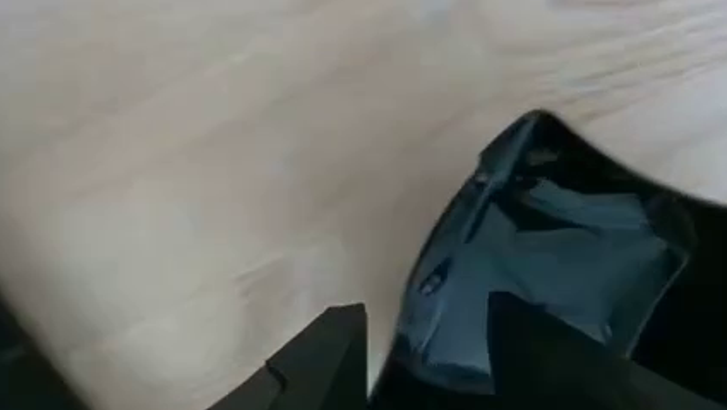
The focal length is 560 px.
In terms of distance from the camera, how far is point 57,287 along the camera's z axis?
0.146 m

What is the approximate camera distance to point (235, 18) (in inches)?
4.74

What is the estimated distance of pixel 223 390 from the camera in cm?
15.7

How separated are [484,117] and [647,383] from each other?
0.245 ft

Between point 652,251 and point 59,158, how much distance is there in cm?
13.6

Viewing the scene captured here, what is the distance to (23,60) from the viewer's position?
12.4 centimetres

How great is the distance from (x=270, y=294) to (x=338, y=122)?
0.163ft

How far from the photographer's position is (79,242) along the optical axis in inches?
5.55

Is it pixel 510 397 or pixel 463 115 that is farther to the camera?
pixel 463 115

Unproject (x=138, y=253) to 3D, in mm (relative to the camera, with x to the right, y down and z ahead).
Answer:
(-58, 12, 142)

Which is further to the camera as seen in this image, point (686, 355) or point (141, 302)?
point (141, 302)

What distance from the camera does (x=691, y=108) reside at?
127mm

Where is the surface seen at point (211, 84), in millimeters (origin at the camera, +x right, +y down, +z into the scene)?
(-34, -27, 126)

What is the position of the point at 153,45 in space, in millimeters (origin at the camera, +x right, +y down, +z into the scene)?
(-46, -35, 123)

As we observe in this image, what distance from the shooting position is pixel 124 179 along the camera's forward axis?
134 millimetres

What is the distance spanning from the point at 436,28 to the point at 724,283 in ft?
0.272

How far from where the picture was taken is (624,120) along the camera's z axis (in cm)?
12.8

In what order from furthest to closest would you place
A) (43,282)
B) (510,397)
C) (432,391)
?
1. (43,282)
2. (432,391)
3. (510,397)

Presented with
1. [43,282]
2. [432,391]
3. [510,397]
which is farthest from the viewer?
[43,282]

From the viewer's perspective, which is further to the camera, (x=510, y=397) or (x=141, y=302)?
(x=141, y=302)

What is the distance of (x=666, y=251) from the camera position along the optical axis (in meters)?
0.116

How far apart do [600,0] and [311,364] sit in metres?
0.098

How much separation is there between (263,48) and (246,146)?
0.023 meters
